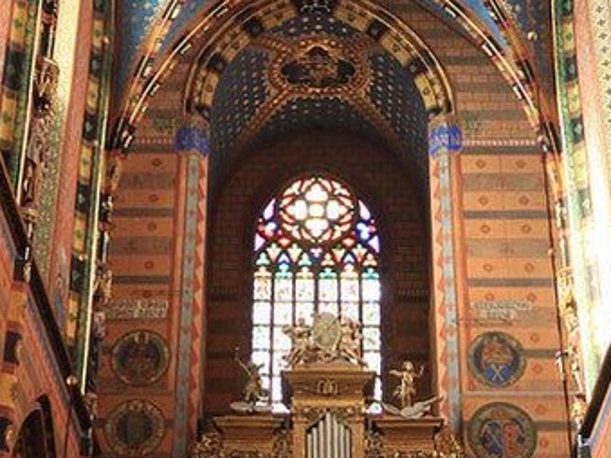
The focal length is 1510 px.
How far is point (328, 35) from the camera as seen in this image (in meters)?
25.2

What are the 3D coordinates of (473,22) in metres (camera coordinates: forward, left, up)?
(23.35, -2.61, 3.21)

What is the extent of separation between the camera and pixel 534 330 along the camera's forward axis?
22572mm

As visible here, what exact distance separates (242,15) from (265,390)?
6.02m

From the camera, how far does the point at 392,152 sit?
26.8 metres

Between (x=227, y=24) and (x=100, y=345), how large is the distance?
5.93 metres

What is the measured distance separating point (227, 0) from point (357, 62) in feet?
9.32

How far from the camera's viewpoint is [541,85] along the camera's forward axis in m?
22.7

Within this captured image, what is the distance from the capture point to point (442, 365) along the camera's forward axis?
892 inches

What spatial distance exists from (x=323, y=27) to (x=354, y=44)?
59 centimetres

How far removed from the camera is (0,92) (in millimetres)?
15809

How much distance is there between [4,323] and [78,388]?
4497 mm

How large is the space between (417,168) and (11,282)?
38.4 ft

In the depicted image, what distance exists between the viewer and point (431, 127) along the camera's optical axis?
24.3 metres

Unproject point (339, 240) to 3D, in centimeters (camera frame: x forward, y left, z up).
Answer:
(2595, -59, -20)

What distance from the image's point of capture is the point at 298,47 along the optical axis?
25316 mm

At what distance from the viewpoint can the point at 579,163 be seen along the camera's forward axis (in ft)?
71.2

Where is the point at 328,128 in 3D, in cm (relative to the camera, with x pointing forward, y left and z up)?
(2710, -42, 180)
